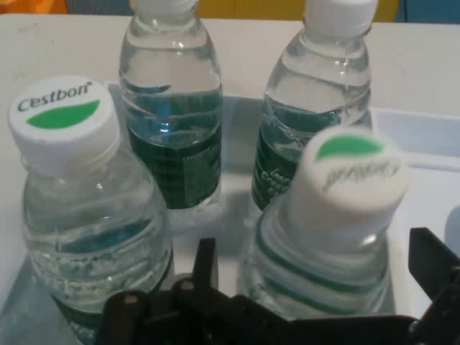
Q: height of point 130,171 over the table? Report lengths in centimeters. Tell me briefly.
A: It's 15.8 cm up.
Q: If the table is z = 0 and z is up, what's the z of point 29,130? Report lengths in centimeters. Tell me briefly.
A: Its height is 18.8 cm.
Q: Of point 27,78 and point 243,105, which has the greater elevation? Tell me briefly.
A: It's point 243,105.
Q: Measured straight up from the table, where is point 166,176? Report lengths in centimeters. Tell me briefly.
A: Its height is 6.7 cm.
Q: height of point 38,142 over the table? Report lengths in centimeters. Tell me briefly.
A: Its height is 18.6 cm.
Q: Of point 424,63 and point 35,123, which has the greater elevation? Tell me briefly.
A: It's point 35,123.
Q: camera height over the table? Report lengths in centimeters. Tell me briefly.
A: It's 28.2 cm up.
